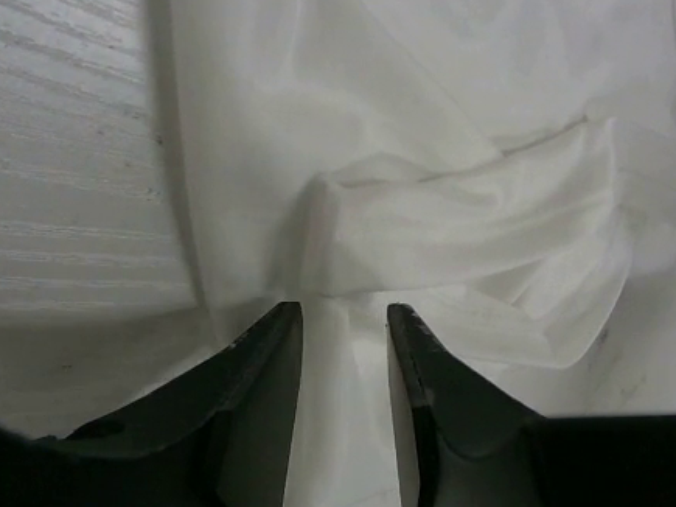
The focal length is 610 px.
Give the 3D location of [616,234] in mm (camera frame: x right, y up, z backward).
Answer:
(132, 9, -282)

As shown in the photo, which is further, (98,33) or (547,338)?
(547,338)

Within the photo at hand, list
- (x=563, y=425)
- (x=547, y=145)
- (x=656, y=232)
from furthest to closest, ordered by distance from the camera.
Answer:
(x=656, y=232), (x=547, y=145), (x=563, y=425)

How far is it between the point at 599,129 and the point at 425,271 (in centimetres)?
11.3

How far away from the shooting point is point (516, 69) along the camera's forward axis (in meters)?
0.206

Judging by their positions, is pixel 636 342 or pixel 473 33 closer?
pixel 473 33

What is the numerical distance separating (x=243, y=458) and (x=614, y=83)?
0.797 ft

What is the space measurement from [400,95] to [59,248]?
0.097 meters

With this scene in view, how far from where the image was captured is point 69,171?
0.376ft

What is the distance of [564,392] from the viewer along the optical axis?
0.307 metres

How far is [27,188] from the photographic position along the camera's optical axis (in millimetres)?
110

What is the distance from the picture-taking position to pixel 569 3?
219mm

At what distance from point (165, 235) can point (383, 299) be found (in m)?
0.073

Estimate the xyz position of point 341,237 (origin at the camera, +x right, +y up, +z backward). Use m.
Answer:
(0.001, 0.004, -0.162)

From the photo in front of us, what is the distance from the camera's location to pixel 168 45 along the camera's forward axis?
0.399 feet

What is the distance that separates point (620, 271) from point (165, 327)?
0.748 ft

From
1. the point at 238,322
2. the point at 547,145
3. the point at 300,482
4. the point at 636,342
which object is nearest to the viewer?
the point at 238,322

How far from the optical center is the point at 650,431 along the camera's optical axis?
33 mm

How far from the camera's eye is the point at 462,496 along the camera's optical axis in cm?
4.8

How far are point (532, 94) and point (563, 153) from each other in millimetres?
27

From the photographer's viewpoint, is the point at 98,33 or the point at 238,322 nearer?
the point at 98,33

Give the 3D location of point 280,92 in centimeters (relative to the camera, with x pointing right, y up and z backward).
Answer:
(-1.3, 3.8, -14.2)

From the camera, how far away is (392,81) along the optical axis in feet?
0.540
